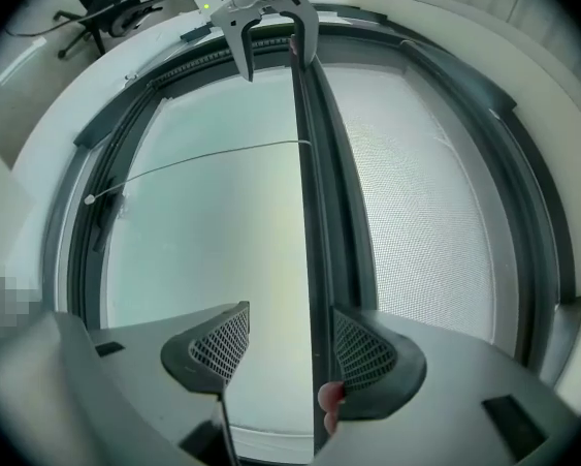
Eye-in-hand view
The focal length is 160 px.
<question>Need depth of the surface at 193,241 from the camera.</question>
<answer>8.1 in.</answer>
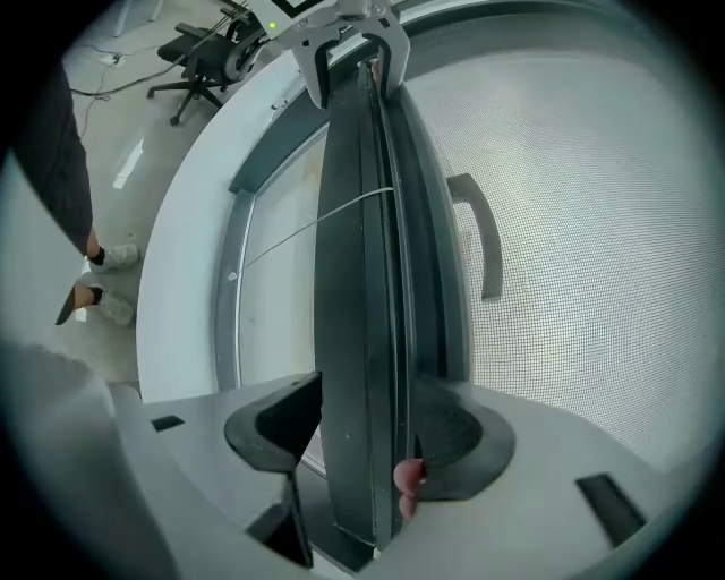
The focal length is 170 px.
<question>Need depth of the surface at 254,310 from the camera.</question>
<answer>17.9 in.</answer>
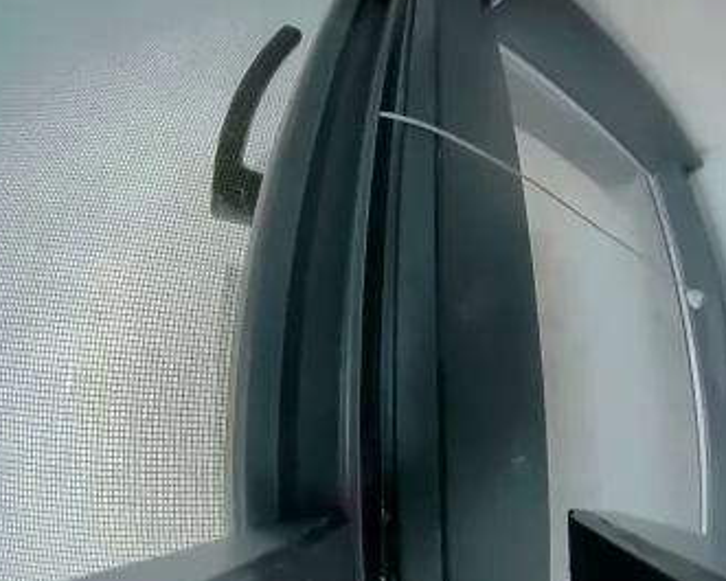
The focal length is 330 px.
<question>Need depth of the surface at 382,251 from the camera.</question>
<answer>5.5 in.</answer>
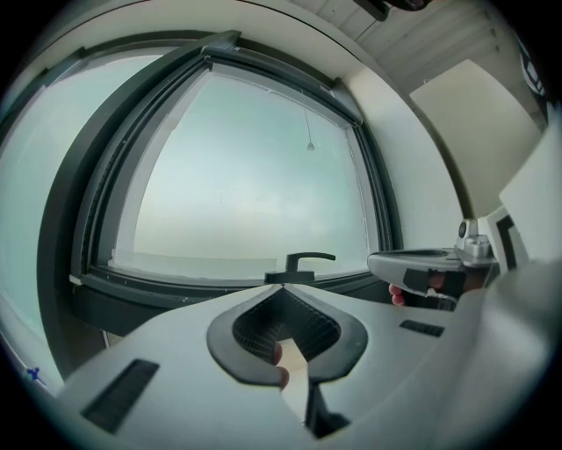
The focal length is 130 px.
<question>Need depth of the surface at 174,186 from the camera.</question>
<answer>9.1 in.</answer>
